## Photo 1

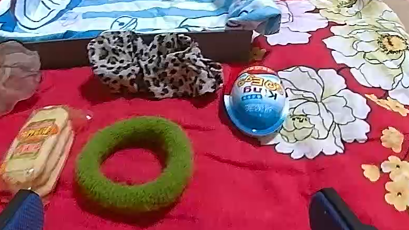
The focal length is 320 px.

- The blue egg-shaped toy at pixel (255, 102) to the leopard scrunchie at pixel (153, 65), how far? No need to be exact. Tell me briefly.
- Close to 9 centimeters.
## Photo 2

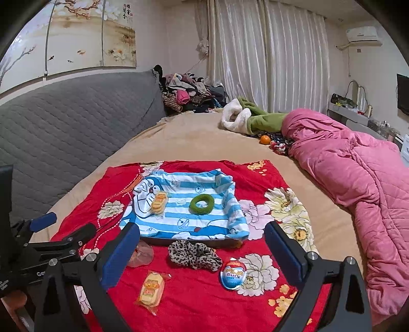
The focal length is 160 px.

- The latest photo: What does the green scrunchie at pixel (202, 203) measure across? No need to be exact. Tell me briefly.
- 7 centimeters wide.
